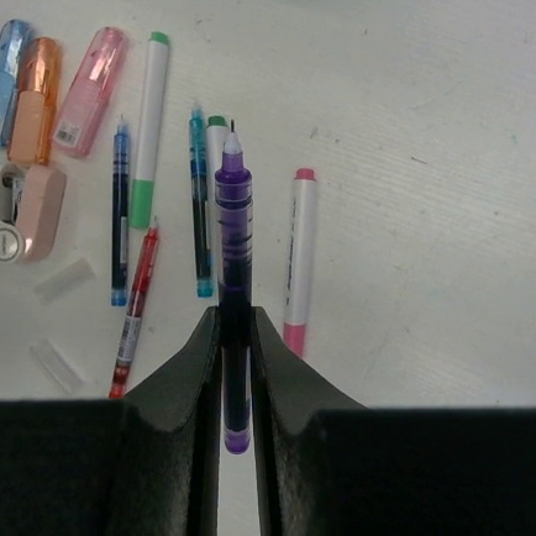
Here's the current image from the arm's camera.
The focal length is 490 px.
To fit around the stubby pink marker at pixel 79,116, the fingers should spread 2.5 cm.
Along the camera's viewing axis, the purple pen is 11.8 cm out.
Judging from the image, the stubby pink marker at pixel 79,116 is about 8.5 cm long.
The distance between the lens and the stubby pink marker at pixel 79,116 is 30.7 cm.
